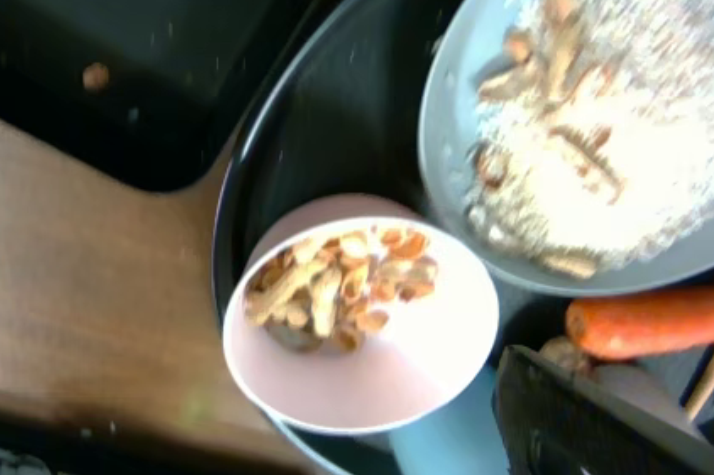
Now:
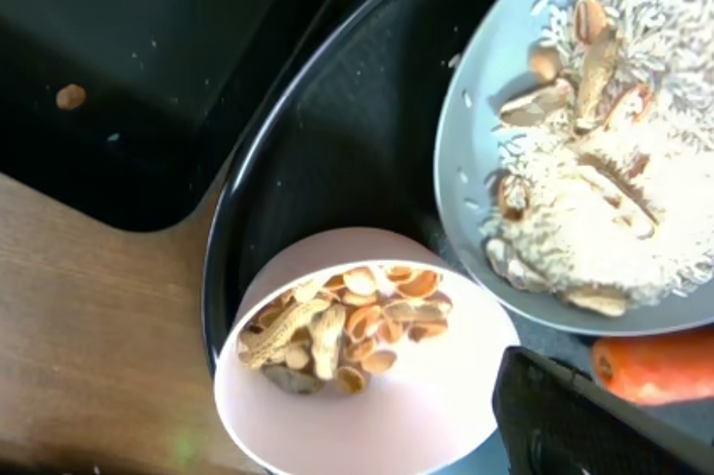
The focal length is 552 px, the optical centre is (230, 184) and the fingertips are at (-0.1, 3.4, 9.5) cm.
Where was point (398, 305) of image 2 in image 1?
[389, 267]
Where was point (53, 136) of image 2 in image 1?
[79, 111]
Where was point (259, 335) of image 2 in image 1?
[263, 294]
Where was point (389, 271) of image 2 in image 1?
[382, 235]
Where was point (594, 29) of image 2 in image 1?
[563, 12]
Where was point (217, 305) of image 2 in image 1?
[225, 270]
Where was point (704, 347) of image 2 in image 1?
[667, 306]
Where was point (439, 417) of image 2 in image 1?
[428, 370]
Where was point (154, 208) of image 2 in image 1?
[169, 171]
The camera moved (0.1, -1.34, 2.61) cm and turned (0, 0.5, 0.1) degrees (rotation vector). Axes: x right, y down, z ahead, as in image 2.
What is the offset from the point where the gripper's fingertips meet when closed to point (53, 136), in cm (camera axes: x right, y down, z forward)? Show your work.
Same point in image 1: (79, 111)
Lens distortion: small
Without the rotation = (79, 111) rotated by (0, -0.5, -0.1) degrees = (74, 111)
Parallax in y = 111 - 136 = -25 px
Pixels from centre = 111 - 184 = -73 px
Depth = (focal length * move down - pixels from centre * move ahead) / parallax = (552 * (-1.34) - (-73) * 2.61) / (-25) = (-739.68 - (-190.53)) / (-25) = -549.15 / (-25) = 22.0 cm
Right of the camera = (x - centre x) * depth / focal length = (53 - 230) * 22.0 / 552 = -7.1 cm
Down from the camera = (y - centre y) * depth / focal length = (136 - 184) * 22.0 / 552 = -1.9 cm
Offset = (right, down, depth) - fingertips = (-7.1, -1.9, 22.0) - (-0.1, 3.4, 9.5) = (-7.0, -5.3, 12.5) cm
Between the fingers? no
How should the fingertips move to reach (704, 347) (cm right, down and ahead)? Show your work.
Same point in image 1: (667, 306)
Lens distortion: small
Without the rotation = (667, 306) rotated by (0, -0.5, -0.1) degrees = (659, 304)
Parallax in x = 659 - 704 = -45 px
Pixels from centre = 659 - 230 = 429 px
Depth = (focal length * move right - pixels from centre * move ahead) / parallax = (552 * 0.1 - 429 * 2.61) / (-45) = (55.2 - 1119.69) / (-45) = -1064.49 / (-45) = 23.7 cm
Right of the camera: about 20.7 cm
Down from the camera: about 7.1 cm
Offset = (right, down, depth) - fingertips = (20.7, 7.1, 23.7) - (-0.1, 3.4, 9.5) = (20.8, 3.7, 14.2) cm
Between the fingers? no
